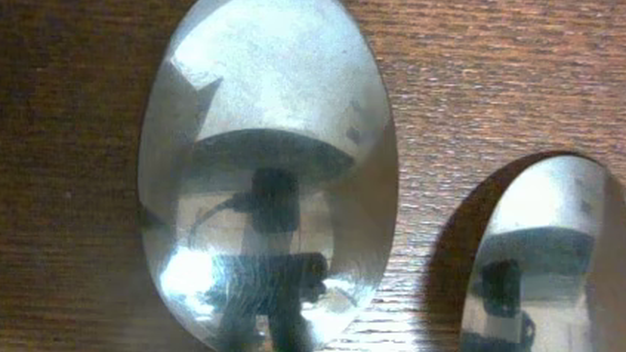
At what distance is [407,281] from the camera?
0.317 feet

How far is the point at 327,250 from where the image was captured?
86 mm

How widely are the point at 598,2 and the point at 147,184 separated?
0.287ft

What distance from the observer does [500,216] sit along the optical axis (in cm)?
9.3

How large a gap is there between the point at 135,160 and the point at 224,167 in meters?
0.02

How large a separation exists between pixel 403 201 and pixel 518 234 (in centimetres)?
2.2

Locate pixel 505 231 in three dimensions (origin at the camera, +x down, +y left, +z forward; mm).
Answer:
(10, -35, 93)

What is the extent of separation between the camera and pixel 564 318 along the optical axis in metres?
0.09

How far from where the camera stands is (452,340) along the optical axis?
0.330 ft

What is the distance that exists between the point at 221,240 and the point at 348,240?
0.02m

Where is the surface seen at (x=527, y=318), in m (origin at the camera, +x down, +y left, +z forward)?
(0.026, -0.039, 0.091)

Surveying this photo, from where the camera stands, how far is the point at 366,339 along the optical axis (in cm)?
9.7

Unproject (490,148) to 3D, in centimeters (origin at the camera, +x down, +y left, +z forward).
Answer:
(-0.5, -3.3, 9.5)

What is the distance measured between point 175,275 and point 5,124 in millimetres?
41

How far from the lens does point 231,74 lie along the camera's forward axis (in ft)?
0.26

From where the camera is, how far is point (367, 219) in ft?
0.29

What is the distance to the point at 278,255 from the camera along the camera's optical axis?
0.274ft
